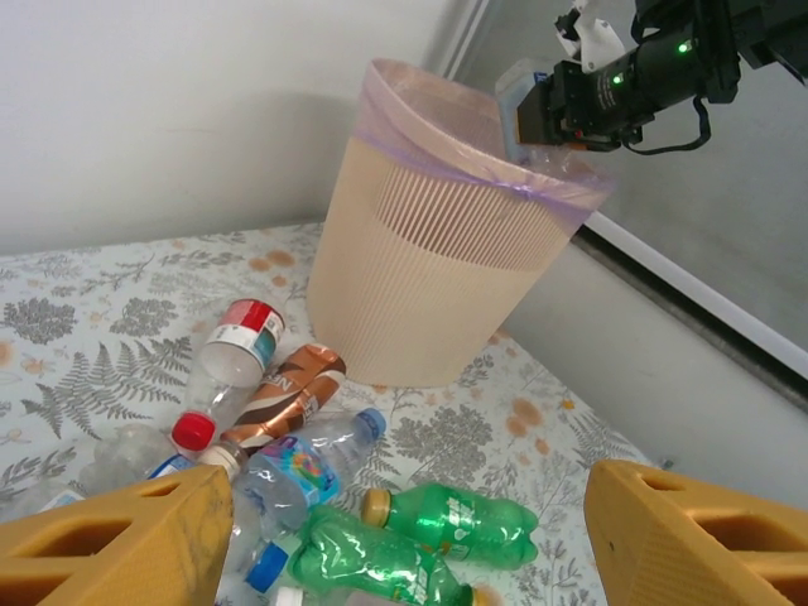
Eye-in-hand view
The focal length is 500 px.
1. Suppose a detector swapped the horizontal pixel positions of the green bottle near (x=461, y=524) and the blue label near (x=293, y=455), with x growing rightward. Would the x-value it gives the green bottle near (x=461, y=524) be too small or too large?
too small
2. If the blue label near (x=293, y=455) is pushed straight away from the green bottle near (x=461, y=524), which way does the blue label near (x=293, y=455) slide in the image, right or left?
left
